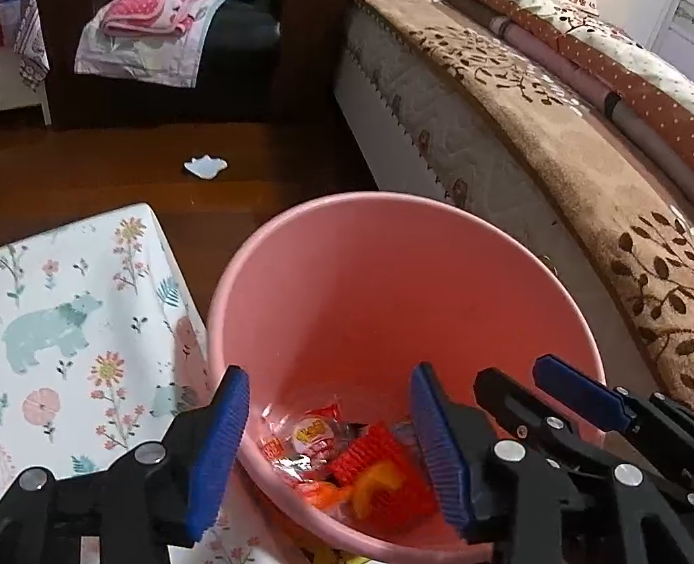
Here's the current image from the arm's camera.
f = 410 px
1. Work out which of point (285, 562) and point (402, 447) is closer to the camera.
point (285, 562)
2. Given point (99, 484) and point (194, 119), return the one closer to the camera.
point (99, 484)
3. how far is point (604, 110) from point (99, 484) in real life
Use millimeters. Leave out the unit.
822
